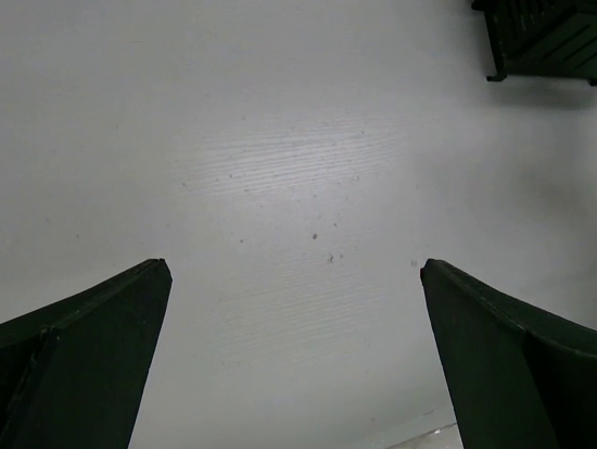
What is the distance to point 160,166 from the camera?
1.279 ft

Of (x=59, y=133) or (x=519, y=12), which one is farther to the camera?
(x=519, y=12)

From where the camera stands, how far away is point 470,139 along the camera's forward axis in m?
0.48

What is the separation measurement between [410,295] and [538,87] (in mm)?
330

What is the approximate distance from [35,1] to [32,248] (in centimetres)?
22.8

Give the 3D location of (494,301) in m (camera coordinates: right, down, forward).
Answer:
(0.047, 0.018, 0.100)

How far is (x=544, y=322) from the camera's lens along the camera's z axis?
3.40 inches

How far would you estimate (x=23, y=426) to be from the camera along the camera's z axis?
7.7 centimetres

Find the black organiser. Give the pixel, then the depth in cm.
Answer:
[563, 13], 40.3 cm

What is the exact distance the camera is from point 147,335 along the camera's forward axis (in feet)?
0.43

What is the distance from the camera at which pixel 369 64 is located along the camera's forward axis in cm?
47.0

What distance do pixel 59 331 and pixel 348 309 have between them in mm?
339

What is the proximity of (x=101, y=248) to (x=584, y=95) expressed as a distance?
23.96 inches

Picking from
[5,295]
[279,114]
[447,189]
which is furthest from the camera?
[447,189]

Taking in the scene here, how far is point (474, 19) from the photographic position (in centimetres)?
52.3

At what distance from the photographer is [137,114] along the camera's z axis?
0.39 meters

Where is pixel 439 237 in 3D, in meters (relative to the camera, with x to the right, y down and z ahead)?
(0.150, 0.014, 0.448)

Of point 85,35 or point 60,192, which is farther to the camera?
point 85,35
